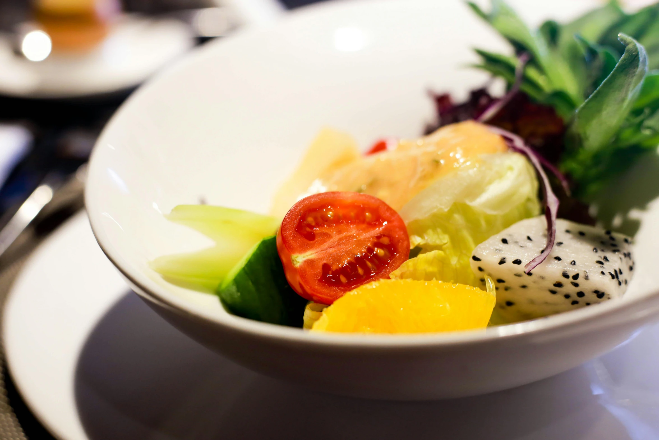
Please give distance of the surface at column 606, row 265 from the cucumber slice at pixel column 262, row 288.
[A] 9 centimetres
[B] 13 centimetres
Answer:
A
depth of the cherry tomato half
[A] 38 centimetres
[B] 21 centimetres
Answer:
B
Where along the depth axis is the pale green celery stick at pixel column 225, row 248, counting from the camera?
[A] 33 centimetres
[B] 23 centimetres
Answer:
B
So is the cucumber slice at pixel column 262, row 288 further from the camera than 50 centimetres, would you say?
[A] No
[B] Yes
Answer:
A
